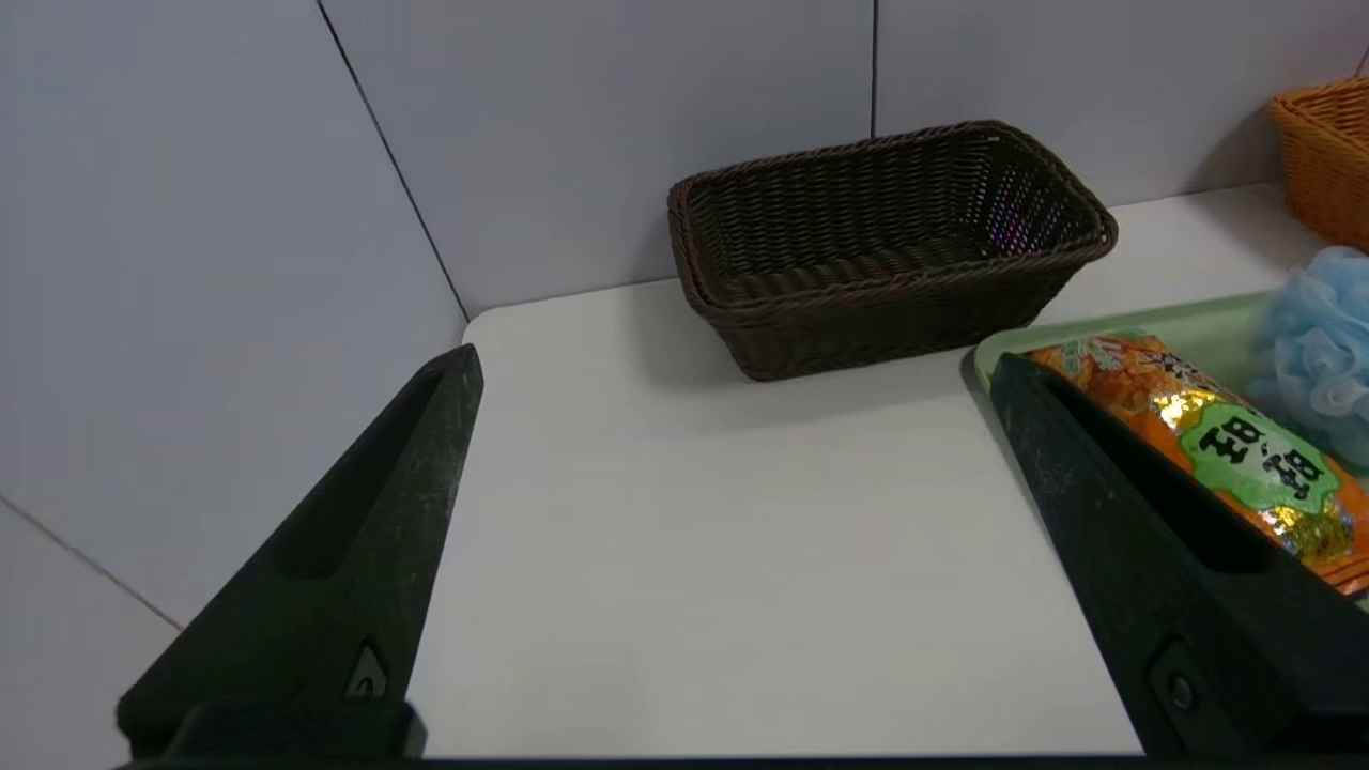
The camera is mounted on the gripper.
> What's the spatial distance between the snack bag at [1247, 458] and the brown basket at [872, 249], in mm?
It comes to 339 mm.
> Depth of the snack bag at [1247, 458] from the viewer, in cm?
It's 36.6 cm away.
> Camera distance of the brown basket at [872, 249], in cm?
The depth is 63.2 cm.
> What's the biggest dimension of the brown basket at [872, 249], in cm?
Around 29.3 cm, longest side.
